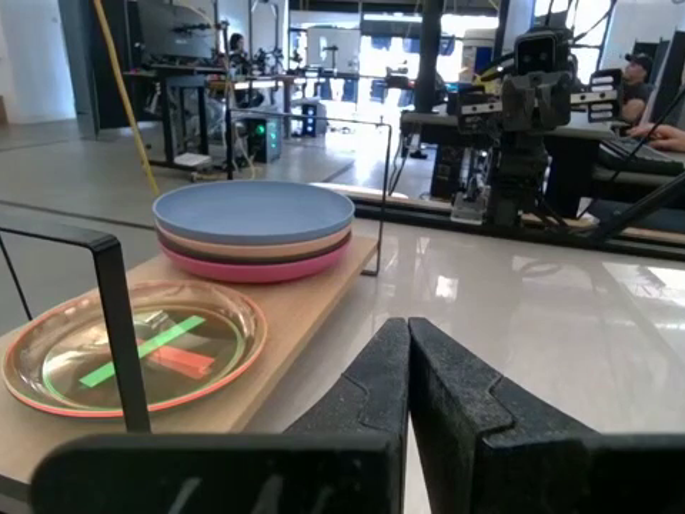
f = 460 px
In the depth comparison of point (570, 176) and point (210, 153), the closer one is point (570, 176).
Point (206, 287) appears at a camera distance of 40.8 centimetres.
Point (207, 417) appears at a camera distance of 28.5 centimetres.
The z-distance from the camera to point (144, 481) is 3.7 centimetres.
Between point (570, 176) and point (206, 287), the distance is 84.5 centimetres.
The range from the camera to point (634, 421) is 36.5 centimetres.
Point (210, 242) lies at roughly 40.0 centimetres from the camera.
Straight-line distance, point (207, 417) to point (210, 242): 16.2 centimetres.
